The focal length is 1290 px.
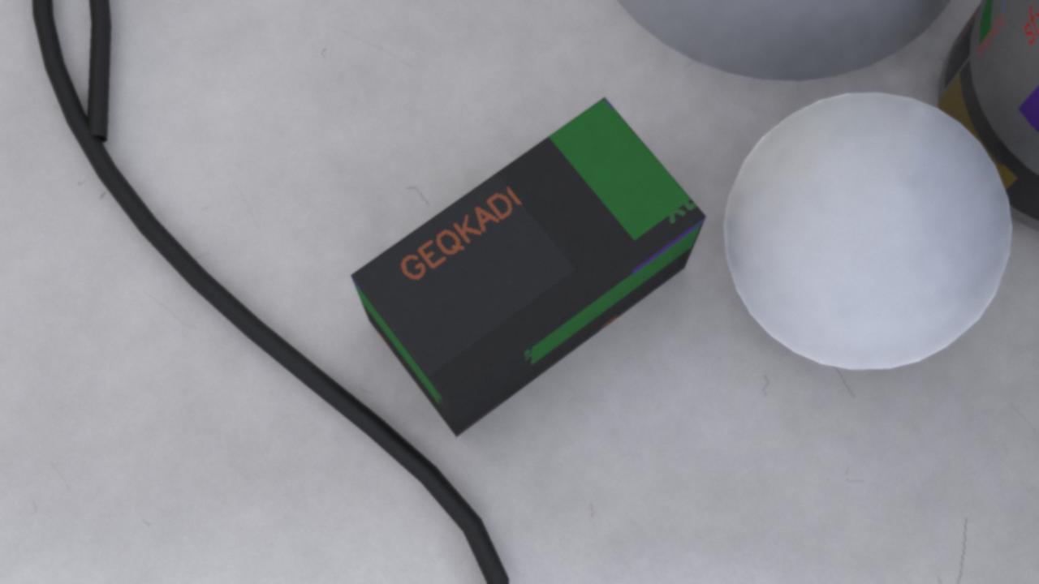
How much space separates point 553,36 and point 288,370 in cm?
11.9

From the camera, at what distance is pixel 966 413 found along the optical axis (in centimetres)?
33.3

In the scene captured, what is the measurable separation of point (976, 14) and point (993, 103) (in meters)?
0.028

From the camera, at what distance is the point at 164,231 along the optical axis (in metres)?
0.342

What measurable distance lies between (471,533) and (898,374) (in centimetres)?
11.8

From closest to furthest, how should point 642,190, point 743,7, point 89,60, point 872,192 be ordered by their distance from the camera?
point 872,192 < point 642,190 < point 743,7 < point 89,60

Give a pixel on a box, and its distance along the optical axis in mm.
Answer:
[529, 264], 301 mm

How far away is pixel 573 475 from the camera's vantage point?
1.077 ft

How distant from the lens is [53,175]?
0.351 meters

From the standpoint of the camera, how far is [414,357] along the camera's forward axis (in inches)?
11.60

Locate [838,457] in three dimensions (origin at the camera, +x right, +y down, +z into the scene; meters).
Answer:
(0.082, 0.042, 0.330)

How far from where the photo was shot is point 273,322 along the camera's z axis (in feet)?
1.114

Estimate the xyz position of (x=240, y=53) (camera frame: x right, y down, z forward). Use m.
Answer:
(-0.078, -0.067, 0.362)

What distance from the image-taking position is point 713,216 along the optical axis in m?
0.349

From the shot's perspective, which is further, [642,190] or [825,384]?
[825,384]

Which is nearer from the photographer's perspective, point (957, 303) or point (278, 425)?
point (957, 303)

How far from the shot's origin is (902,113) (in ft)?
0.956

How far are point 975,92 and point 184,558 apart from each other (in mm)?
230
